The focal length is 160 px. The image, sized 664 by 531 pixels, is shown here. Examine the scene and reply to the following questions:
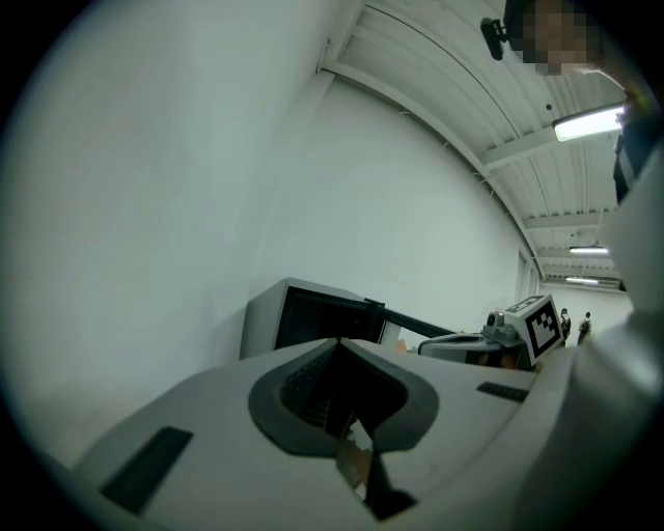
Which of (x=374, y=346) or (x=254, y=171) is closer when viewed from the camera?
(x=374, y=346)

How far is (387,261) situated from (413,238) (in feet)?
1.01

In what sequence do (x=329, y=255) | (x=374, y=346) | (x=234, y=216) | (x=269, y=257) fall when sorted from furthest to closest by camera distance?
(x=329, y=255), (x=269, y=257), (x=234, y=216), (x=374, y=346)

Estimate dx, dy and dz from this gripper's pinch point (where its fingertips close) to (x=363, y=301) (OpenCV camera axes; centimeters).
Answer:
(11.2, 10.9, 53.2)

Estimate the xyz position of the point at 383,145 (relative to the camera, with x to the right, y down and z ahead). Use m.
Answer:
(0.383, -0.932, 1.046)

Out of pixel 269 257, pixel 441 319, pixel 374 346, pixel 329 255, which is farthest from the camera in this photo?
pixel 441 319

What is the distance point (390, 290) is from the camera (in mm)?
1082

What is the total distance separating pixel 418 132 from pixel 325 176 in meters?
1.19

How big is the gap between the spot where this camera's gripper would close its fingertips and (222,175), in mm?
811

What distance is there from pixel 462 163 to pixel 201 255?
8.385 feet

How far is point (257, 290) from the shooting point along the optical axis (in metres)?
0.82

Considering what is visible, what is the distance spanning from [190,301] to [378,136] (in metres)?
1.65

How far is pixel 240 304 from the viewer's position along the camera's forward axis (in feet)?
2.40

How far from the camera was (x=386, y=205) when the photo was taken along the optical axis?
1055 mm

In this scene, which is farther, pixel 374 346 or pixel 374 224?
pixel 374 224

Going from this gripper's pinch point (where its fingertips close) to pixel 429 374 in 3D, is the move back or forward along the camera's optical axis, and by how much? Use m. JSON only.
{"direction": "back", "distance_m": 0.059}

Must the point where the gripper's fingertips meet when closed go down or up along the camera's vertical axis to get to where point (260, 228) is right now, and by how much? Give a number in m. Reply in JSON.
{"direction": "up", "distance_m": 0.233}

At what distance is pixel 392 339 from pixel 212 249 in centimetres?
88.3

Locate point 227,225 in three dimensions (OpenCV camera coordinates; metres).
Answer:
(-0.534, -0.186, 0.681)

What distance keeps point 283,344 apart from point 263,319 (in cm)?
38.4

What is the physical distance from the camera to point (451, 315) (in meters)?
1.31

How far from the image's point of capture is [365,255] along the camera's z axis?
1.02 m

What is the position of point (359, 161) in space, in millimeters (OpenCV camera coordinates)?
(173, -718, 987)

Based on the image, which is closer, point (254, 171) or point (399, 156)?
point (254, 171)

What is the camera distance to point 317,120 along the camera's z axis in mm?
884

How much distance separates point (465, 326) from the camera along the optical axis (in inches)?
55.60

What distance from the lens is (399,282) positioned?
3.628 feet
